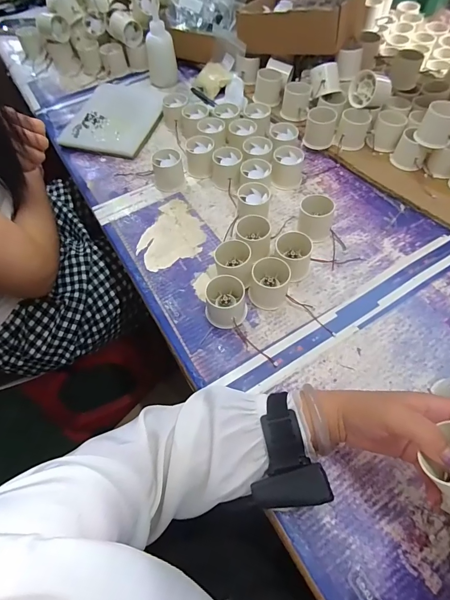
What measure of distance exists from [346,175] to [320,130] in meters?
0.09

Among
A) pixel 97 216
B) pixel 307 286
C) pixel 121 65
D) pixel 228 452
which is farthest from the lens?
pixel 121 65

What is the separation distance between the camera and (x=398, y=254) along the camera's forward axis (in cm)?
51.1

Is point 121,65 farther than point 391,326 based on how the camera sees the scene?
Yes

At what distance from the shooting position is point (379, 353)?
0.44 meters

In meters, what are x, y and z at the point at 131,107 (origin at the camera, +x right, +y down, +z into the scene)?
(-0.197, -0.408, 0.738)

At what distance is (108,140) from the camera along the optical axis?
2.232 feet

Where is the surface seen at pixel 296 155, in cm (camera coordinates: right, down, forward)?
(12.2, -24.7, 59.3)

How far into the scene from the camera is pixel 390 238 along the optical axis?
1.736 ft

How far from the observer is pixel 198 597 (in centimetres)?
26.8

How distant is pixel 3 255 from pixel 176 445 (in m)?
0.35

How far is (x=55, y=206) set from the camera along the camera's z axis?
0.71 metres

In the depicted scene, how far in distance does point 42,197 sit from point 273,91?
488 mm

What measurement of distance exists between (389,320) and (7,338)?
0.60 m

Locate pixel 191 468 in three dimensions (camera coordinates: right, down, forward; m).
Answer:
(-0.032, 0.162, 0.333)

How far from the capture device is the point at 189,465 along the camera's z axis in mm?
332

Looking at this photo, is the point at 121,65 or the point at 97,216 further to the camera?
the point at 121,65

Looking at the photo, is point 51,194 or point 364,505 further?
point 51,194

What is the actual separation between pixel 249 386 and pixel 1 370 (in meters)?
0.48

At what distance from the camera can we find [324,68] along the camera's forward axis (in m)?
0.64

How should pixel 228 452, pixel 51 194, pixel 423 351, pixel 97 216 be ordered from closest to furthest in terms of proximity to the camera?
pixel 228 452, pixel 423 351, pixel 97 216, pixel 51 194

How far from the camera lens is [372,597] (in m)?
0.32

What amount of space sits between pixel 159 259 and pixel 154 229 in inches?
2.52
